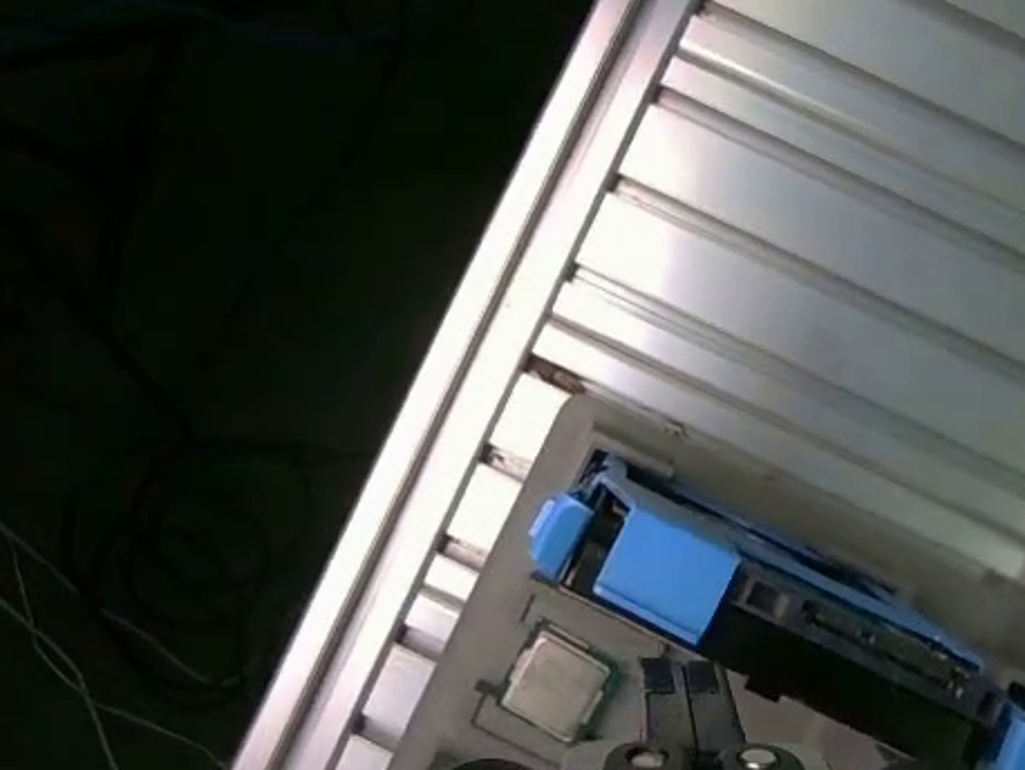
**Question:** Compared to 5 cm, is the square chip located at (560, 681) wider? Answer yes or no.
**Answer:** No.

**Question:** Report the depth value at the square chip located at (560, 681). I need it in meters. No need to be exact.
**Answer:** 0.33 m.

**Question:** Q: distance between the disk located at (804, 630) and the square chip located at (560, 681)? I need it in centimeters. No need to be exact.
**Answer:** 16 cm.

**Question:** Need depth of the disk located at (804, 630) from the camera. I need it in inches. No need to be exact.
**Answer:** 8 in.

